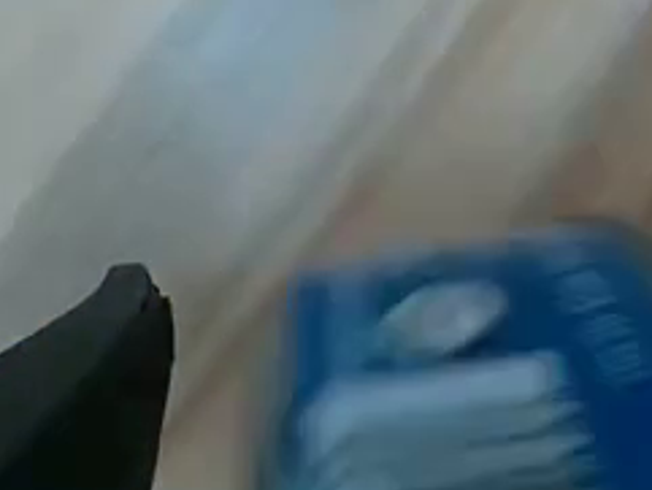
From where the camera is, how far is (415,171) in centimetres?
13.2

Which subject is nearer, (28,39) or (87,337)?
(87,337)

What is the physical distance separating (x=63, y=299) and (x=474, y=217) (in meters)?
0.063

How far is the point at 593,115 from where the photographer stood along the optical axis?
13.1 centimetres

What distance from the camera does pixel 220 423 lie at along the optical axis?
135 mm

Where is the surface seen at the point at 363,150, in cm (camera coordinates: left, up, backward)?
(-0.6, 1.4, -13.2)

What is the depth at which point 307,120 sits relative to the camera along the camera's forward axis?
13.2 cm

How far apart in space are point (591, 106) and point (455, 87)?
2.0cm

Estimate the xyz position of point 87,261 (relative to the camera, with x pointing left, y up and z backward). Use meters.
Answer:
(0.036, -0.002, -0.133)

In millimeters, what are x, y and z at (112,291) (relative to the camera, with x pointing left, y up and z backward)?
(24, -5, -97)

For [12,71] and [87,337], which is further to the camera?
[12,71]

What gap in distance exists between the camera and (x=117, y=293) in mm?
99

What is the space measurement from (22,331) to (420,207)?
6.3cm

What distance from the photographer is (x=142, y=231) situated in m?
0.133

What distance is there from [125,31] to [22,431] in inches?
3.15

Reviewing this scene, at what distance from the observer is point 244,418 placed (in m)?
0.134

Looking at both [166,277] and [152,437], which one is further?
[166,277]

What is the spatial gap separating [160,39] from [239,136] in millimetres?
19

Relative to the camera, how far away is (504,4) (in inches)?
5.13

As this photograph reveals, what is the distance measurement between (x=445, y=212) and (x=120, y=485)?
0.214 ft

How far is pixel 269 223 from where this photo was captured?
0.132m
